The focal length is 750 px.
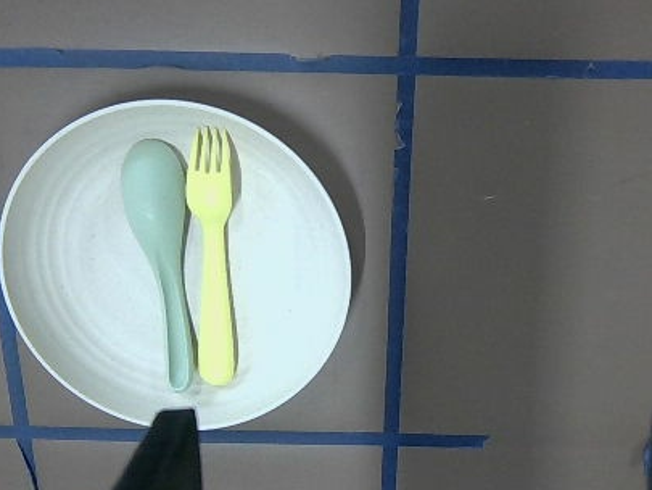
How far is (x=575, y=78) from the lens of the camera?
1.332ft

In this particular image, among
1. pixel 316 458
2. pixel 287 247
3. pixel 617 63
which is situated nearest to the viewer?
pixel 617 63

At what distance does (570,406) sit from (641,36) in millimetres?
228

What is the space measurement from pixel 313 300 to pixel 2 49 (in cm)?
22.1

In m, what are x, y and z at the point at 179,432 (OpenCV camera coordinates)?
(-0.026, 0.033, 0.135)

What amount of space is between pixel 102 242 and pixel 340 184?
0.146 meters

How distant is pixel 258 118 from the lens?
426mm

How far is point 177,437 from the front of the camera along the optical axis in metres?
0.133

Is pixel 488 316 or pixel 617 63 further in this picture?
pixel 488 316

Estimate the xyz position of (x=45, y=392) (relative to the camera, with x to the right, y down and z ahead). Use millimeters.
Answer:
(-178, 94, 491)

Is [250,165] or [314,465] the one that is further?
[314,465]

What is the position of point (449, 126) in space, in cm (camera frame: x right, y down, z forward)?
(6.9, -6.6, 41.9)

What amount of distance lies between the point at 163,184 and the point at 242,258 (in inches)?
2.50

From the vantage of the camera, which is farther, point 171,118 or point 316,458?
point 316,458

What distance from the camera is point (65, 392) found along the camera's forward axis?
1.611 ft

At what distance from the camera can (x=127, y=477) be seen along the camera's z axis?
0.392ft

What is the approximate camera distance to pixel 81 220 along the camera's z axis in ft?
1.482

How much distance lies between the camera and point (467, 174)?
1.402 ft

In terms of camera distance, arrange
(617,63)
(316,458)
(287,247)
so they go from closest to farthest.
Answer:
(617,63)
(287,247)
(316,458)

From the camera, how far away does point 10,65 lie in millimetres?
423

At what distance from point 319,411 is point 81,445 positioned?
6.24 inches

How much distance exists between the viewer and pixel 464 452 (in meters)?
0.486

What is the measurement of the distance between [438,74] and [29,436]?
13.65 inches
